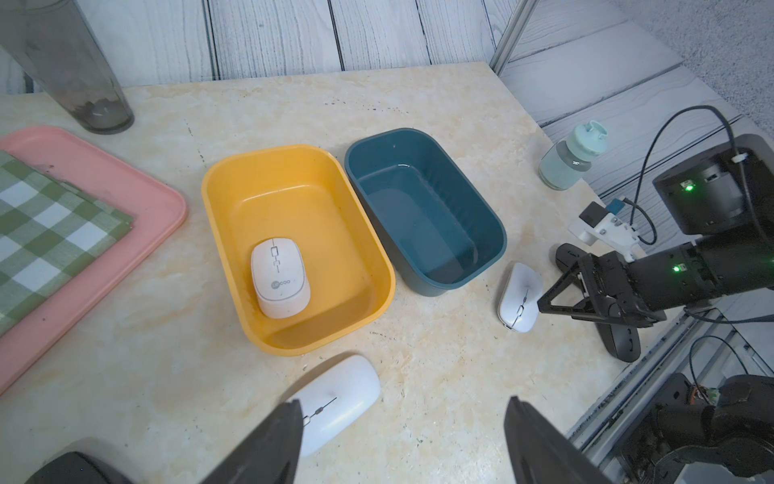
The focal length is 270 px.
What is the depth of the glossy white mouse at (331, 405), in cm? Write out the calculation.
Physical size ≈ 5.5 cm
Edges: (313, 380), (347, 425)
Apparent size = √((347 - 313)² + (425 - 380)²) = 56 px
Depth = focal length · physical size / apparent size = 270 · 5.5 / 56 = 26.5 cm
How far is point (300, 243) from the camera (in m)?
0.361
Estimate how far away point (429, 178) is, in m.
0.451
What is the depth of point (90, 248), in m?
0.279
